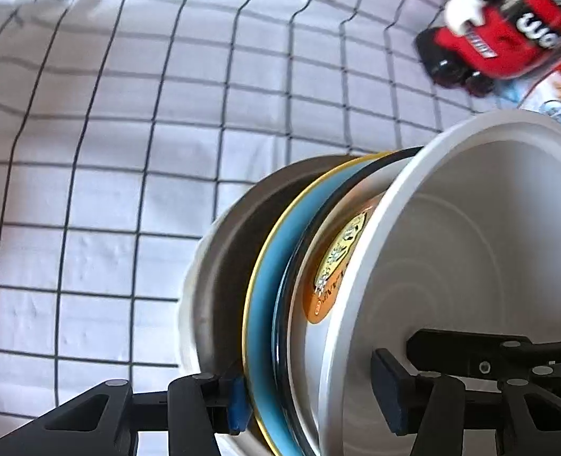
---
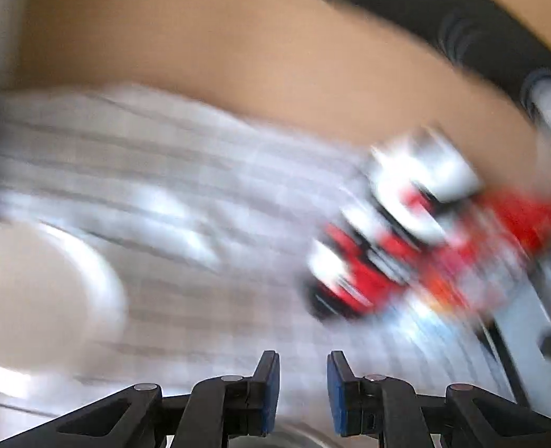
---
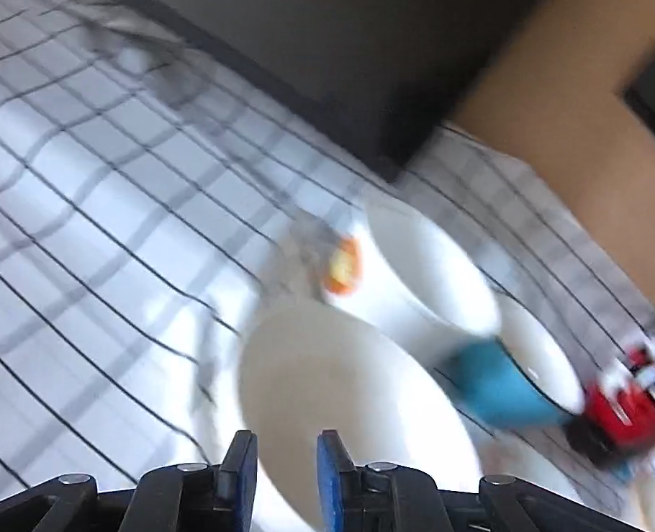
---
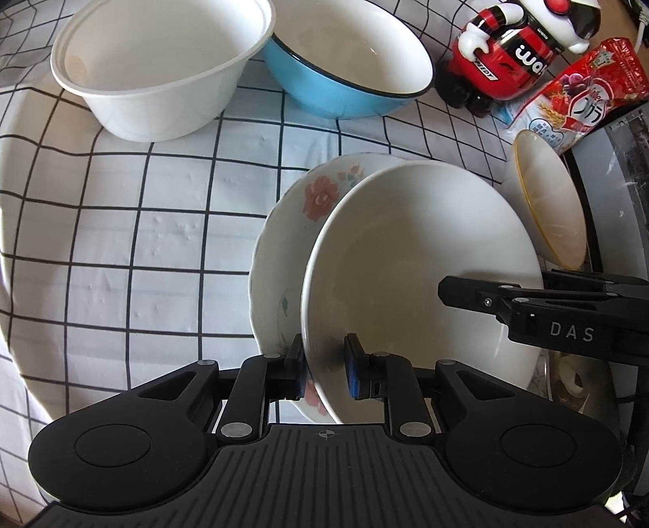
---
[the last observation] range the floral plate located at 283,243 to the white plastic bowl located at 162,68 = 7.7 inches
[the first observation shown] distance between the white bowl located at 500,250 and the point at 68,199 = 9.5 inches
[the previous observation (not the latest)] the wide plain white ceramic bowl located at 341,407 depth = 12.8 inches
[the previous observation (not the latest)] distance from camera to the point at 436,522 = 3.0 inches
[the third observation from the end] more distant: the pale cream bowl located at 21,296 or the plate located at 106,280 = the plate
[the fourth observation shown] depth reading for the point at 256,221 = 7.7 inches
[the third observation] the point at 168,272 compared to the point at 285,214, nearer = the point at 168,272
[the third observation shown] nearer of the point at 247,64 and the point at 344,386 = the point at 344,386
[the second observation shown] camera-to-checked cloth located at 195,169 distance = 16.1 inches
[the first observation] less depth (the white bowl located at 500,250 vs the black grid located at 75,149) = the white bowl
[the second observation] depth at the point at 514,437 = 2.3 inches
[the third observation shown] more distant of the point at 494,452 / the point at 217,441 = the point at 494,452
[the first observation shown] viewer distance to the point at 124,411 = 3.0 inches
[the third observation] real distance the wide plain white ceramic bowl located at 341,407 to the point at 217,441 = 3.6 inches
